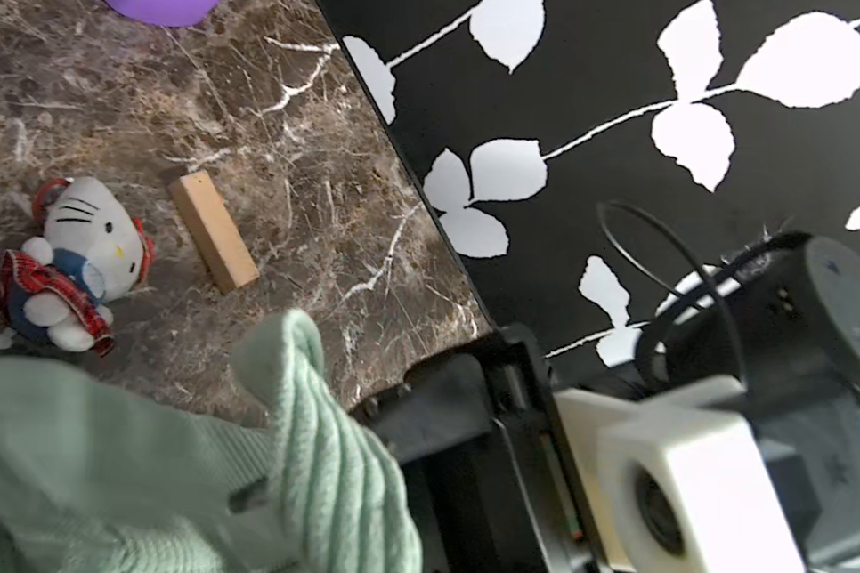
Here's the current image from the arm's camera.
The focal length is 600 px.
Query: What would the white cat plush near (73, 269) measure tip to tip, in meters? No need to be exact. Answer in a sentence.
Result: Judging from the image, the white cat plush near (73, 269) is about 0.08m long.
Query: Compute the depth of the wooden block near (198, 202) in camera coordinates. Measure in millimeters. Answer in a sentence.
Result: The camera sees the wooden block near (198, 202) at a depth of 383mm.
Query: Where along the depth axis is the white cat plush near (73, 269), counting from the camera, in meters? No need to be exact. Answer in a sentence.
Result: From the lens, the white cat plush near (73, 269) is about 0.28m away.
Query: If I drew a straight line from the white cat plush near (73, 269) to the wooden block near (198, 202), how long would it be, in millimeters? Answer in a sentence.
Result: As the crow flies, the white cat plush near (73, 269) to the wooden block near (198, 202) is 115mm.
